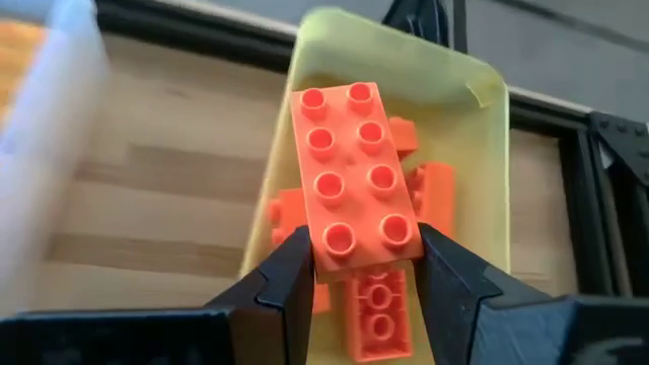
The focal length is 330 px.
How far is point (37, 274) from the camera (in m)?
0.168
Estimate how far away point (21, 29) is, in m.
0.179
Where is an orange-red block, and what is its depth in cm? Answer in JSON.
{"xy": [431, 178], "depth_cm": 19.9}
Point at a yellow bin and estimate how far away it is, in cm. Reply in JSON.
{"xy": [442, 87], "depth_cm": 21.9}
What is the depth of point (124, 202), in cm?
18.9
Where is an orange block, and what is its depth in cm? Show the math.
Pixel: (361, 219)
Edges: (303, 188), (400, 169)
Span in the image = sqrt((400 - 303)^2 + (188 - 169)^2) = 99 px
True span: about 3.0 cm
Depth = focal length * true span / span in the image = 330 * 3.0 / 99 = 10.0 cm
